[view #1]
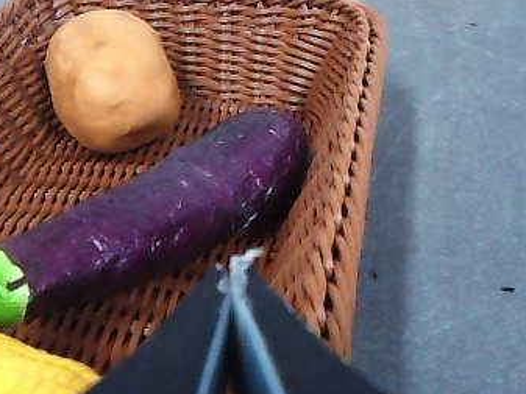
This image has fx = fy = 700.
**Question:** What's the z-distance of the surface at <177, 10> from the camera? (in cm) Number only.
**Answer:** 36.3

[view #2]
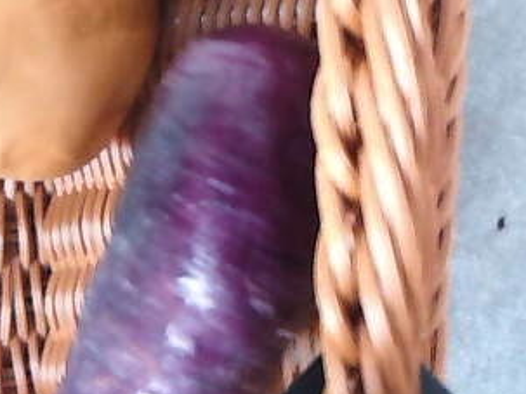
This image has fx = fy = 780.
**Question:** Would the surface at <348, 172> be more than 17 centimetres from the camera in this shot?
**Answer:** No.

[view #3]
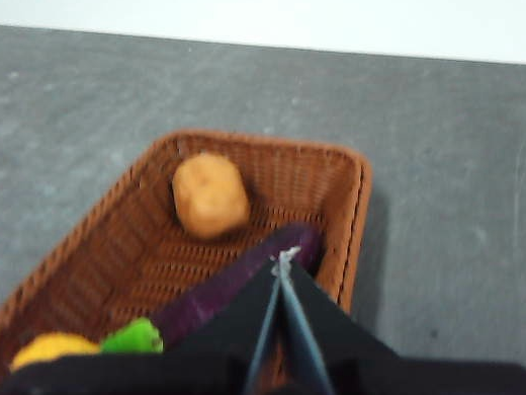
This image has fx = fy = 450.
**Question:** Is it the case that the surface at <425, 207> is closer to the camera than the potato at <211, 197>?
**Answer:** No.

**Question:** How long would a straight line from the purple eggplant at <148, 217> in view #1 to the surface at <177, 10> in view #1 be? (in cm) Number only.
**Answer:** 16.0

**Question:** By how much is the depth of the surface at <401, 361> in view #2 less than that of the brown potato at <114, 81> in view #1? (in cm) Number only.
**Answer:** 19.7

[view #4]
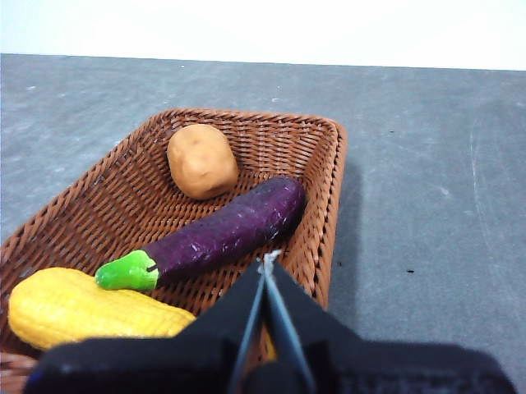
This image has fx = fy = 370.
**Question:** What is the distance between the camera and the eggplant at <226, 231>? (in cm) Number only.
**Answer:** 24.5

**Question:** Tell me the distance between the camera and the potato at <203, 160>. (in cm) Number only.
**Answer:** 29.9

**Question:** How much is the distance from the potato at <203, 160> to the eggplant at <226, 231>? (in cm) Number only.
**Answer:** 7.9

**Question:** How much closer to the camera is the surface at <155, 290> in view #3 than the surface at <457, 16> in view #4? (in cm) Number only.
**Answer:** 27.9

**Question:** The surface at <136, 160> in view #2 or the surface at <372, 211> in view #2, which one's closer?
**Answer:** surface at <372, 211> in view #2

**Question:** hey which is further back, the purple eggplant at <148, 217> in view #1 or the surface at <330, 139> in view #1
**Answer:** surface at <330, 139> in view #1

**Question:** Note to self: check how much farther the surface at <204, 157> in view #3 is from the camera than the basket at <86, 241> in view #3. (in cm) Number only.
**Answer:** 5.5

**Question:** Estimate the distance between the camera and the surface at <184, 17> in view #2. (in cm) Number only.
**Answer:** 20.4

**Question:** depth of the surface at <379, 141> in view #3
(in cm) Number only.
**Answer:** 51.7

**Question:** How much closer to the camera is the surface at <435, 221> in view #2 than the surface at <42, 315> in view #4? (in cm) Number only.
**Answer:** 8.3

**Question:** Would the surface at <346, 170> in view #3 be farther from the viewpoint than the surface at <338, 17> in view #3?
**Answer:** No.

